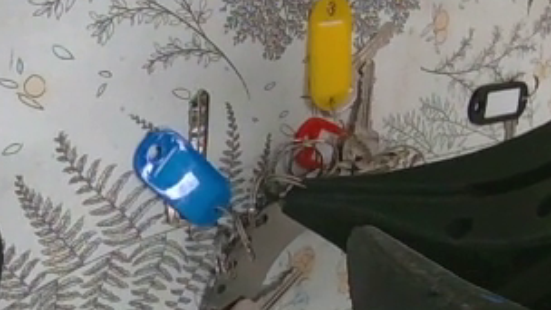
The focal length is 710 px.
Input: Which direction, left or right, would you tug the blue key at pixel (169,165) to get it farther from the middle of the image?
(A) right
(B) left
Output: (B) left
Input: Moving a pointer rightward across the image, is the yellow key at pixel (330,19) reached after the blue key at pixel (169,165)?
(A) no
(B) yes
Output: (B) yes
